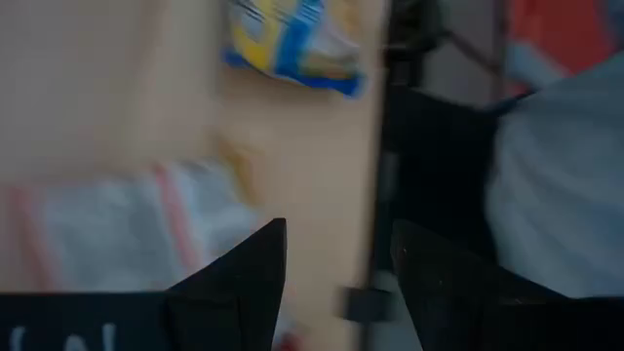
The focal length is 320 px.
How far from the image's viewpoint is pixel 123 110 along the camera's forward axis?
0.193m

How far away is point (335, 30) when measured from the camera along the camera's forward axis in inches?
9.75

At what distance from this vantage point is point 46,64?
0.570ft

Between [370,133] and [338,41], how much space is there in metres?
0.099

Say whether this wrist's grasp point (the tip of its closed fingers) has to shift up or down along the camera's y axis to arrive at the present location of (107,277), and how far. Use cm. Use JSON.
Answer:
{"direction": "down", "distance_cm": 3.1}

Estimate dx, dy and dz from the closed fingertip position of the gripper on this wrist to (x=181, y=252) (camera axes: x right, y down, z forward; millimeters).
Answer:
(-82, 21, 62)

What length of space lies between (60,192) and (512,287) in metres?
0.196

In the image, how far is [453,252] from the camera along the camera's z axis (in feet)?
0.254

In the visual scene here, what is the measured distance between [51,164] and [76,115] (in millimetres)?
31

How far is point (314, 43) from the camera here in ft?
0.775

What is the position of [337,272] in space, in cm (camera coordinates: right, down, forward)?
(2.1, 8.3, 27.8)

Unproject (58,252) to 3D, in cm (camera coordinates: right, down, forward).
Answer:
(-12.3, 3.5, 15.0)

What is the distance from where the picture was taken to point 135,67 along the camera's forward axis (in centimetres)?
19.9

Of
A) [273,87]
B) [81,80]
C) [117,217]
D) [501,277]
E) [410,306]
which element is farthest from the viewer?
[273,87]

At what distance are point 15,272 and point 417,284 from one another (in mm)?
195

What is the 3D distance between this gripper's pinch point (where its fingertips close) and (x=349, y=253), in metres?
0.186

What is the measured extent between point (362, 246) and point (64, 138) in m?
0.238

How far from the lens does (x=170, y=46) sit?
0.212 meters

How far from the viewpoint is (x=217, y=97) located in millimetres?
228

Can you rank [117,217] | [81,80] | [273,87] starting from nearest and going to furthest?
[117,217], [81,80], [273,87]

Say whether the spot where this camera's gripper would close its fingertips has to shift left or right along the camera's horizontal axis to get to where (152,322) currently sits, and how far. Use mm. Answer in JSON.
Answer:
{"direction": "left", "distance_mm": 28}

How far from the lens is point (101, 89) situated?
18.7 centimetres

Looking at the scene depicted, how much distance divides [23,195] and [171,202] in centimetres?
7.5

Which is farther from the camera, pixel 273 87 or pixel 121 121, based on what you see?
pixel 273 87

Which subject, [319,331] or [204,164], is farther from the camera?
[319,331]

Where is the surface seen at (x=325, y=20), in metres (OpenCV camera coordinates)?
(0.008, -0.121, 0.240)
